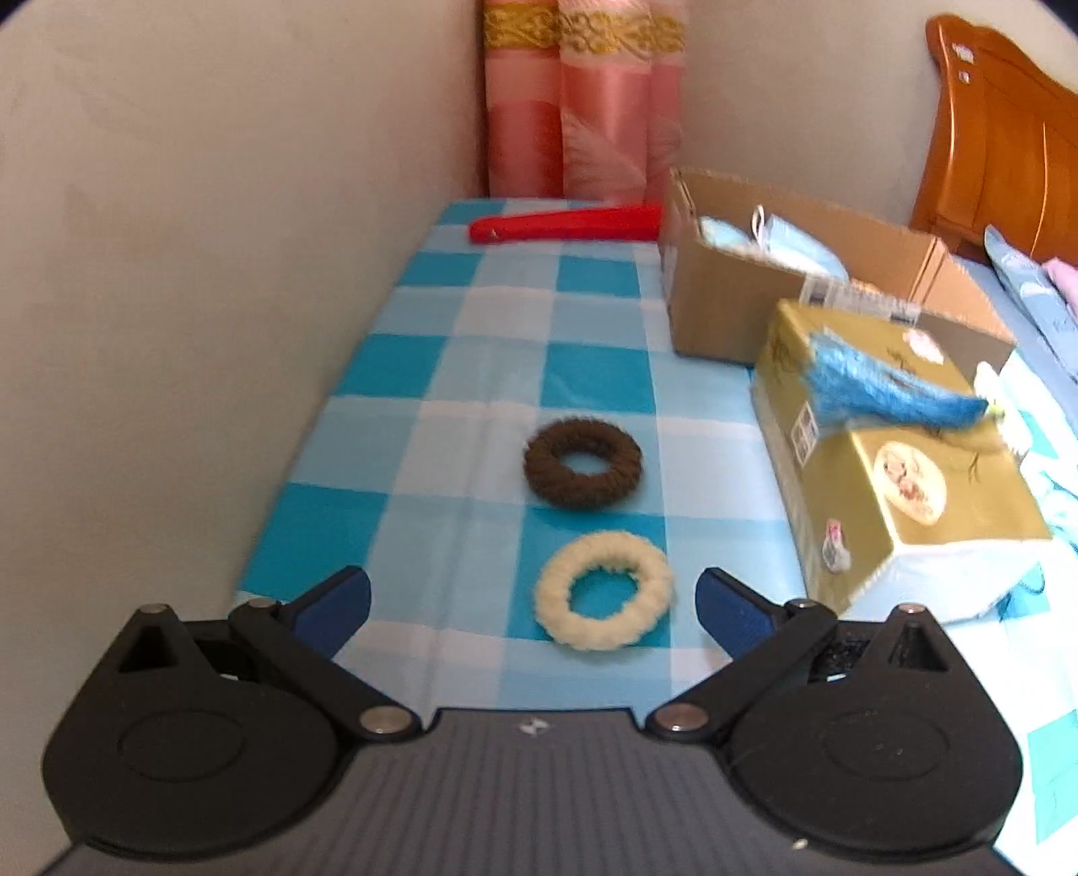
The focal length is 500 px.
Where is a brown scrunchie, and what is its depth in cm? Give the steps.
Position in the image: (552, 478)
Opposite edges: (524, 463), (641, 463)
Apparent size = 641 − 524 = 117 px
Actual size ≈ 4.7 cm
Depth = focal length × actual size / apparent size = 500 × 4.7 / 117 = 20.1 cm
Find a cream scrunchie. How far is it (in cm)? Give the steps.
Position in the image: (615, 552)
Opposite edges: (535, 590), (672, 590)
Apparent size = 672 − 535 = 137 px
Actual size ≈ 4.6 cm
Depth = focal length × actual size / apparent size = 500 × 4.6 / 137 = 16.8 cm
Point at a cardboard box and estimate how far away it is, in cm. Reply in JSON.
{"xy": [720, 296], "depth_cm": 22.6}
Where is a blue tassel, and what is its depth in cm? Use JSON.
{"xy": [851, 385], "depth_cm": 14.6}
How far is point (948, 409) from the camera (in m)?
0.138
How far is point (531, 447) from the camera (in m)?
0.202
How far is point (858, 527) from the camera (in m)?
0.132
